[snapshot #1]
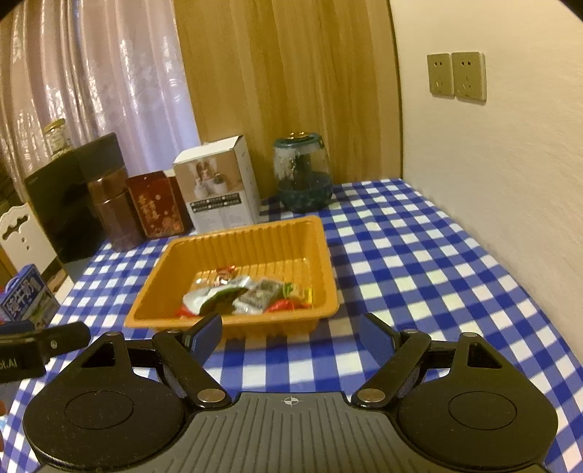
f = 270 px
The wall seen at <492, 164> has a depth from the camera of 342 millimeters.
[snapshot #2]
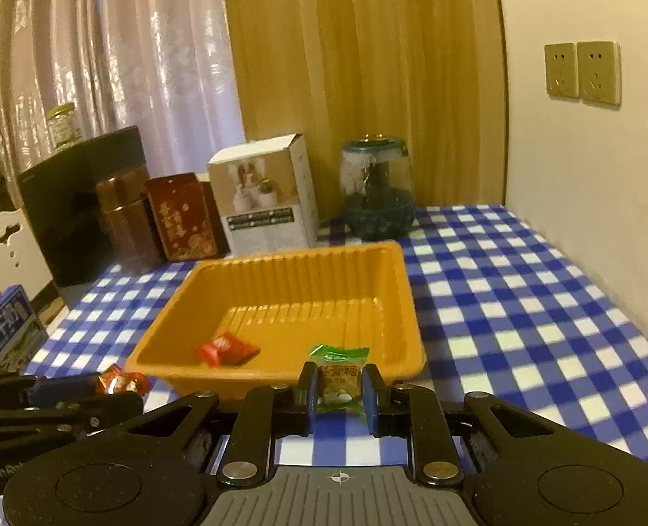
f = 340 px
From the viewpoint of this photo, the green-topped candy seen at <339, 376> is 130 millimeters away.
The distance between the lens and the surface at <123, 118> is 1324 millimeters.
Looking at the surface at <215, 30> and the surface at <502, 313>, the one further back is the surface at <215, 30>.
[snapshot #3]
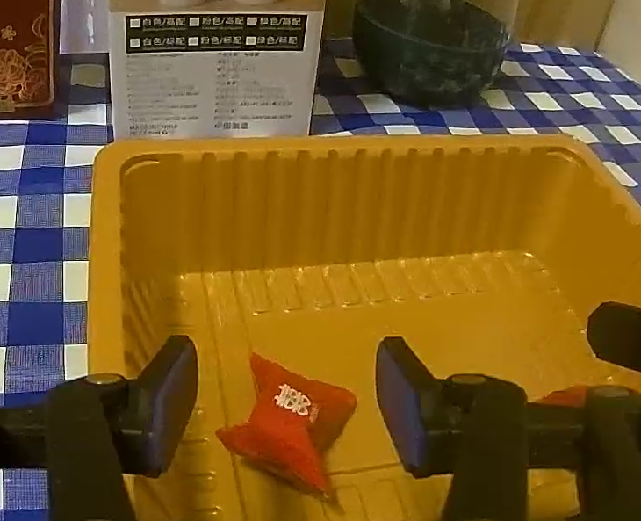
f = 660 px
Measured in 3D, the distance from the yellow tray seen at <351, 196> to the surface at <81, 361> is 158 millimeters.
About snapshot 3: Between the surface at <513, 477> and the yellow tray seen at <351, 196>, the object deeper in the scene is the yellow tray seen at <351, 196>.
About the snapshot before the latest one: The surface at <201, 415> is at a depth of 76 millimeters.
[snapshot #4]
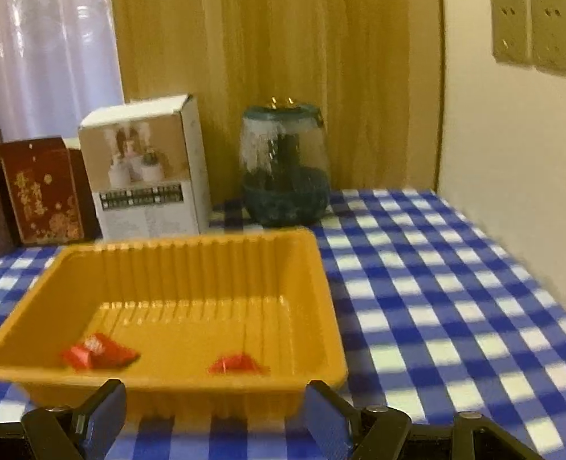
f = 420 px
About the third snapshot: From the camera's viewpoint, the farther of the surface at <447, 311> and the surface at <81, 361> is the surface at <447, 311>.
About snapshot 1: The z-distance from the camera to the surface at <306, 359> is 304 millimeters.
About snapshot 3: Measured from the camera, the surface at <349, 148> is 326 millimeters away.
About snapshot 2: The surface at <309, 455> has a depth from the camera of 249 millimeters.
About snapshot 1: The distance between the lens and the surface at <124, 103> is 1180 millimeters.
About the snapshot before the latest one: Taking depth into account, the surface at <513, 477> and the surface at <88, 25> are 522 millimeters apart.
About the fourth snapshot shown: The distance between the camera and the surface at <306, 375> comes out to 255 millimeters.
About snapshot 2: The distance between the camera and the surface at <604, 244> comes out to 354 millimeters.
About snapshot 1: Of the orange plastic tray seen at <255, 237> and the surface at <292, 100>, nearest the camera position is the orange plastic tray seen at <255, 237>.
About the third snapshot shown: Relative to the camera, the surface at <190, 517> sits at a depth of 234 millimeters.
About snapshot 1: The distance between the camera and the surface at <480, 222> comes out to 413 millimeters.
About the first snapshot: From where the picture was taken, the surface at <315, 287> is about 391 millimeters away.
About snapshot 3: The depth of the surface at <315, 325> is 321 millimeters.
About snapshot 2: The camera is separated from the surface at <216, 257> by 606 millimeters.
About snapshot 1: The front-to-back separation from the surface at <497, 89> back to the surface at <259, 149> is 356 millimeters.
